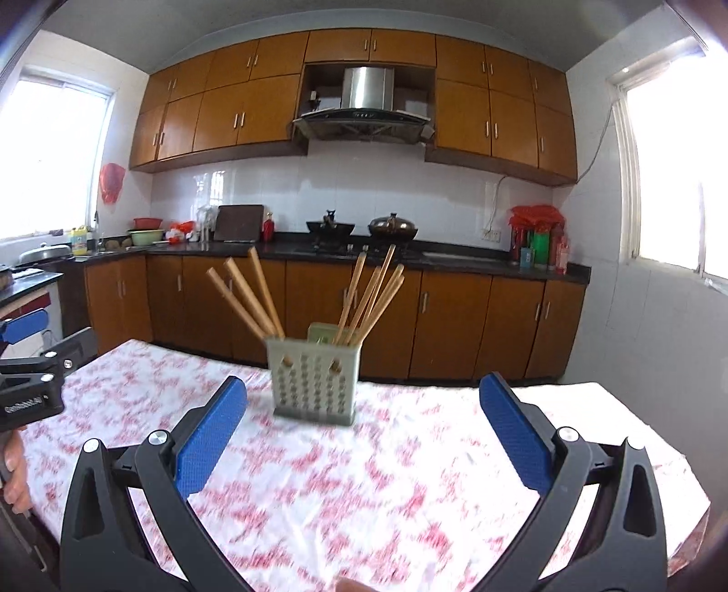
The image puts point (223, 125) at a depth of 156 cm.
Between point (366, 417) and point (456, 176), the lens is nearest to point (366, 417).
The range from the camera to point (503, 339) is 157 cm.
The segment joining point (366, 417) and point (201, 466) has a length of 40 cm.
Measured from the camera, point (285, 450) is 34 cm away.
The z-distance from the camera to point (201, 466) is 7 cm.
